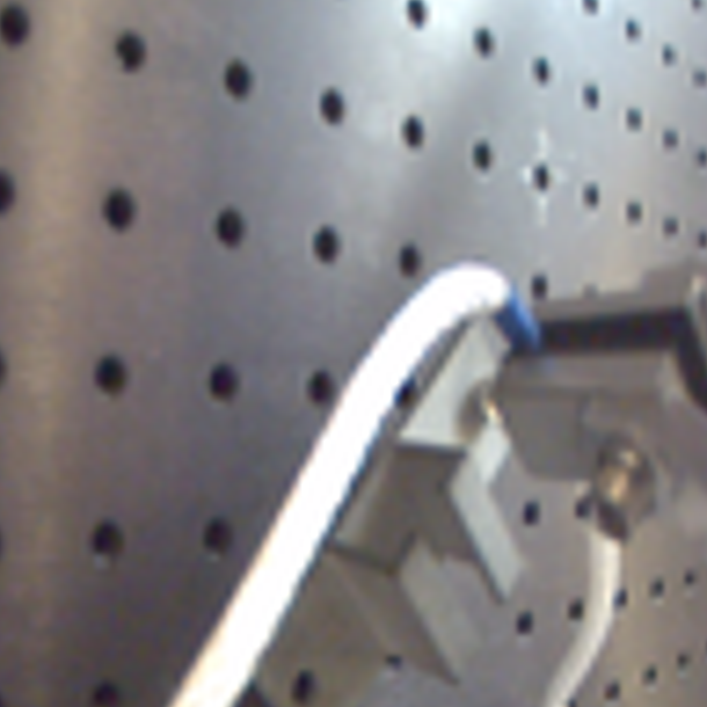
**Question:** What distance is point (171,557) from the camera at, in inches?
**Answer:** 5.9

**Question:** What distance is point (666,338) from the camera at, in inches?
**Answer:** 4.4

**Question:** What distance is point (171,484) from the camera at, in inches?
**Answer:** 5.9

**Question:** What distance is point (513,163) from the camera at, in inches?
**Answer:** 8.2

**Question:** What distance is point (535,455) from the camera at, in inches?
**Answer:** 5.1

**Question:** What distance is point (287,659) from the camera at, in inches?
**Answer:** 6.4

